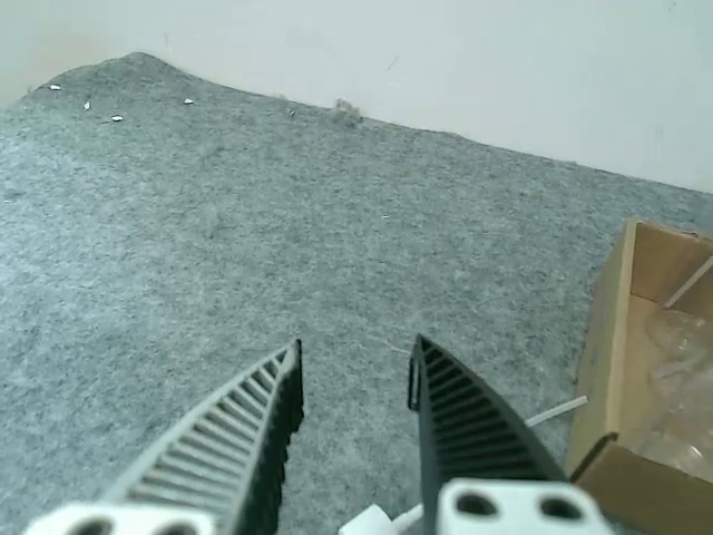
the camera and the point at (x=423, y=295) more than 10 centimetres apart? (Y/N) Y.
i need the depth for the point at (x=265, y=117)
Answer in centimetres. 40.1 centimetres.
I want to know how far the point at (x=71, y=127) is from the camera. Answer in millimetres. 381 millimetres.
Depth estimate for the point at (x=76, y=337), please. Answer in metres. 0.256 metres.
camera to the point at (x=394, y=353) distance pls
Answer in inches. 10.0 inches.
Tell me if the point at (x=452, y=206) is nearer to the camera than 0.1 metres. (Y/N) N.
